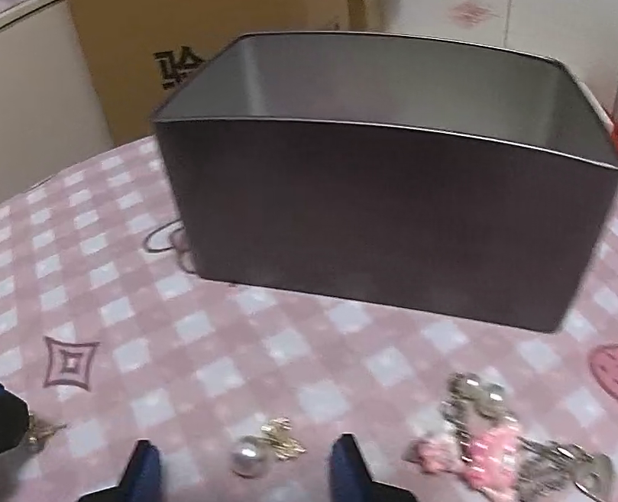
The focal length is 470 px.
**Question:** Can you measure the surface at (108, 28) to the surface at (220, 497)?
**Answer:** About 0.884 meters apart.

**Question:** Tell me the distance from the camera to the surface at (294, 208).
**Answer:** About 0.146 meters from the camera.

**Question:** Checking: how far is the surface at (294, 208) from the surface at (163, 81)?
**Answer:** I get 0.791 meters.

